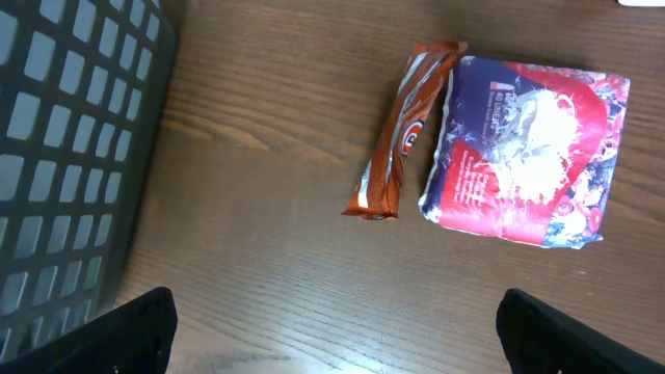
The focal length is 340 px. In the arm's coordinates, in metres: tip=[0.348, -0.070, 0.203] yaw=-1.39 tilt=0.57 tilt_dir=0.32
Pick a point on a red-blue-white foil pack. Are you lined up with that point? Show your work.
Red-blue-white foil pack: pixel (530, 156)
Spot straight below the gripper: (354, 251)
Offset right in the picture ≈ 0.128 m
Offset up in the picture ≈ 0.073 m
Picture right, in the arm's axes = (cos(yaw), sin(yaw)) = (cos(-1.39), sin(-1.39)) = (0.180, -0.984)
Picture up, in the arm's axes = (-sin(yaw), cos(yaw)) = (0.984, 0.180)
Move = offset right · picture right + offset up · picture up = 0.128 · (0.180, -0.984) + 0.073 · (0.984, 0.180) = (0.095, -0.113) m
Goal = tip + move = (0.348, -0.070) + (0.095, -0.113) = (0.443, -0.183) m
Distance to move = √(0.095² + (-0.113)²) = 0.148 m
Lined up (within 0.02 m)? 0.148 ≥ 0.02, so no
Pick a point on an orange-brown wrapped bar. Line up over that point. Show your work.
Orange-brown wrapped bar: pixel (405, 129)
Spot straight below the gripper: (354, 251)
Offset right in the picture ≈ 0.046 m
Offset up in the picture ≈ 0.105 m
Picture right, in the arm's axes = (cos(yaw), sin(yaw)) = (cos(-1.39), sin(-1.39)) = (0.180, -0.984)
Picture up, in the arm's axes = (-sin(yaw), cos(yaw)) = (0.984, 0.180)
Move = offset right · picture right + offset up · picture up = 0.046 · (0.180, -0.984) + 0.105 · (0.984, 0.180) = (0.112, -0.026) m
Goal = tip + move = (0.348, -0.070) + (0.112, -0.026) = (0.460, -0.096) m
Distance to move = √(0.112² + (-0.026)²) = 0.115 m
Already lined up (within 0.02 m)? 0.115 ≥ 0.02, so no
